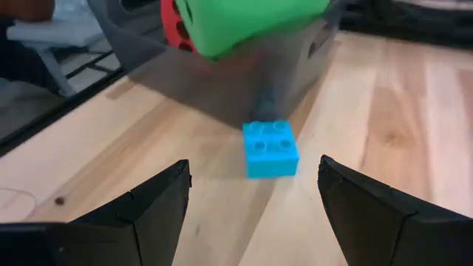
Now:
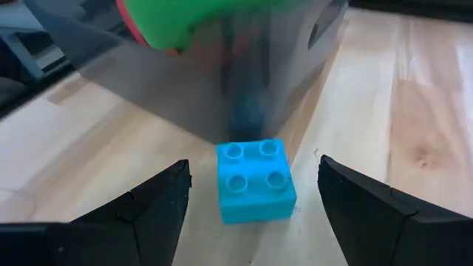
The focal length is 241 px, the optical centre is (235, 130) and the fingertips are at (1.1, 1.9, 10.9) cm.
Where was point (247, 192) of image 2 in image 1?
[266, 152]
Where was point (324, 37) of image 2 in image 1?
[318, 53]
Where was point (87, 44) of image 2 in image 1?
[141, 53]
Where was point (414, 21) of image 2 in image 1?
[393, 42]
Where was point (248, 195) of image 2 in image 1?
[267, 153]
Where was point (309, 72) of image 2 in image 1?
[308, 78]
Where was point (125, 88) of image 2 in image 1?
[169, 86]
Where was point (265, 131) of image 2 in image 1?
[276, 118]
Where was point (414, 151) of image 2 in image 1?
[385, 135]
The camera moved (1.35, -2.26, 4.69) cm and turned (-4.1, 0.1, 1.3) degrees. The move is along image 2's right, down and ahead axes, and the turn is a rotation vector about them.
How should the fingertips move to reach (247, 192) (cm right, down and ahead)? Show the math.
Match in image 1: (266, 152)
Lens distortion: small
With the camera's turn undone = (266, 152) rotated by (4.1, -0.1, -1.3) degrees = (266, 134)
Parallax in y = 134 - 192 = -58 px
Pixels from centre = 134 - 130 = 4 px
Depth = (focal length × move down - pixels from centre × move ahead) / parallax = (241 × (-2.26) - 4 × 4.69) / (-58) = (-544.66 - 18.76) / (-58) = -563.42 / (-58) = 9.7 cm
Right of the camera = (x - centre x) × depth / focal length = (247 - 235) × 9.7 / 241 = 0.5 cm
Down from the camera = (y - centre y) × depth / focal length = (192 - 130) × 9.7 / 241 = 2.5 cm
From the fingertips = (right, down, depth) - fingertips = (0.5, 2.5, 9.7) - (1.1, 1.9, 10.9) = (-0.6, 0.6, -1.2) cm
Between the fingers? yes
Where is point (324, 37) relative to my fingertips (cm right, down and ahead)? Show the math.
Match in image 1: (318, 53)
Lens distortion: small
With the camera's turn undone = (318, 53) rotated by (4.1, -0.1, -1.3) degrees = (318, 32)
Parallax in x = 318 - 324 = -6 px, too small to triangulate
Depth by eye ≈ 14.1 cm
Right of the camera = (x - centre x) × depth / focal length = (324 - 235) × 14.1 / 241 = 5.2 cm
Down from the camera = (y - centre y) × depth / focal length = (37 - 130) × 14.1 / 241 = -5.4 cm
From the fingertips = (right, down, depth) - fingertips = (5.2, -5.4, 14.1) - (1.1, 1.9, 10.9) = (4.1, -7.3, 3.2) cm
Between the fingers? no
